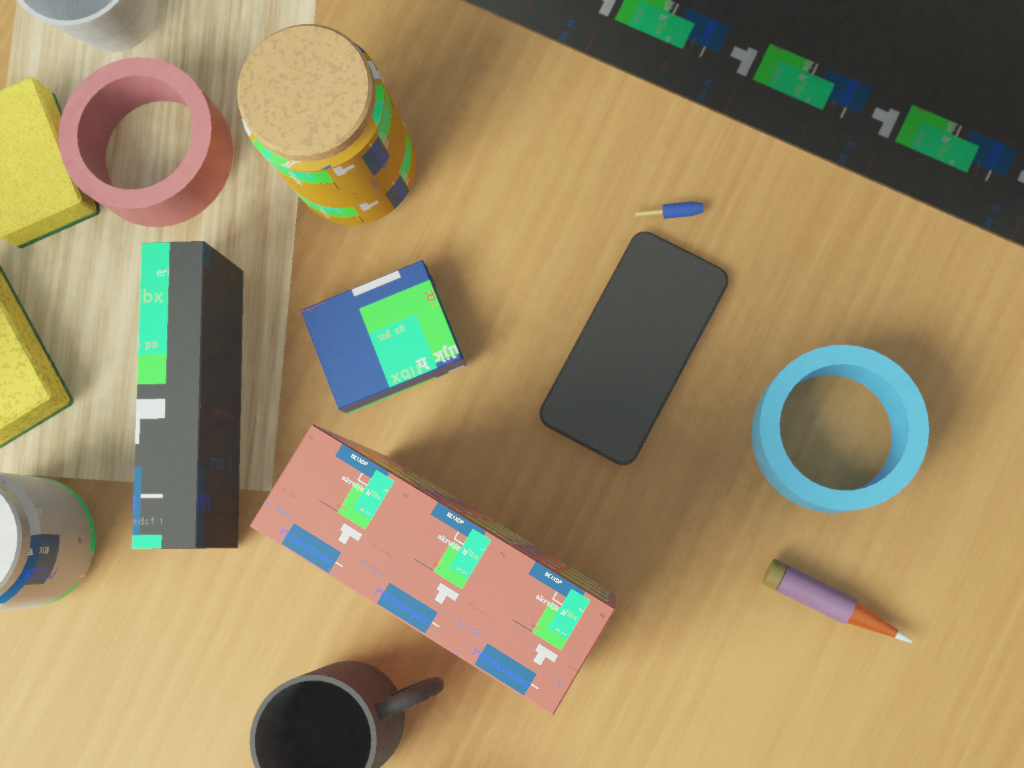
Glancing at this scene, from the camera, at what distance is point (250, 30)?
2.908ft

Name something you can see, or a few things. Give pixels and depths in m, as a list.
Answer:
- jar (327, 123): 0.717 m

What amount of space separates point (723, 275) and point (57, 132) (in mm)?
447

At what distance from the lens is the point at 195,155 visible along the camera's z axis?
82.7 cm

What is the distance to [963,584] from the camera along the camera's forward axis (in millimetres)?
803

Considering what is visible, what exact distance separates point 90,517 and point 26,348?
116mm

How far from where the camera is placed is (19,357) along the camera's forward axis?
82.9 cm

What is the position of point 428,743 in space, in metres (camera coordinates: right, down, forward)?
(-0.053, 0.226, 0.816)

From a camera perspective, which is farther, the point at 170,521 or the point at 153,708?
the point at 153,708

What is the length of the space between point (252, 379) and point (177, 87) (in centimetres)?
19.4

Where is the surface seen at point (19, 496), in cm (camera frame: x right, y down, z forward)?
(-29.1, 6.6, 76.5)

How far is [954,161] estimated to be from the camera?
1.526 m

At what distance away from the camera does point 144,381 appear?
30.38 inches

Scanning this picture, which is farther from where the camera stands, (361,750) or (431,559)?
(361,750)

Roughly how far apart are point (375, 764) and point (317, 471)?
0.661 ft

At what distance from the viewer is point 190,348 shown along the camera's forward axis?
0.772 m

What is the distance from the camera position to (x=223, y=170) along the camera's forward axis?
0.862 meters

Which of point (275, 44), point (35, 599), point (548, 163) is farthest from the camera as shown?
point (548, 163)
